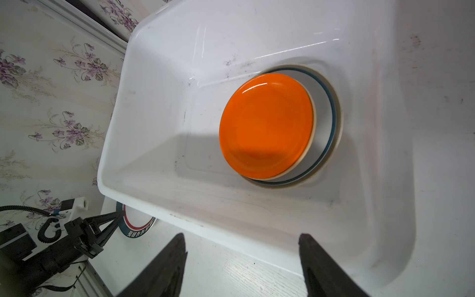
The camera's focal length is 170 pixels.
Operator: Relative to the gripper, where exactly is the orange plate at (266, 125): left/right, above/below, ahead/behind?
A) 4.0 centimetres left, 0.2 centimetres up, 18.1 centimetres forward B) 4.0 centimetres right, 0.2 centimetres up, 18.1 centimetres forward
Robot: B)
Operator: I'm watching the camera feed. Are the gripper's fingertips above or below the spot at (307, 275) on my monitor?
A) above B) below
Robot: A)
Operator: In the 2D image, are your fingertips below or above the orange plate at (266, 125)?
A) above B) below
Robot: B)
